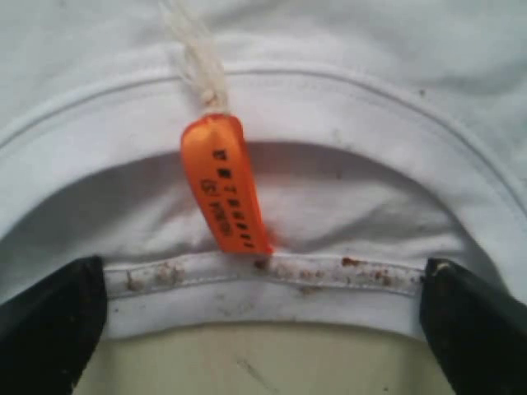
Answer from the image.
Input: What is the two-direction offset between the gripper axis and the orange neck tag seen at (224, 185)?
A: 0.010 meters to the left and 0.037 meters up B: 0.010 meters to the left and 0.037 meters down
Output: A
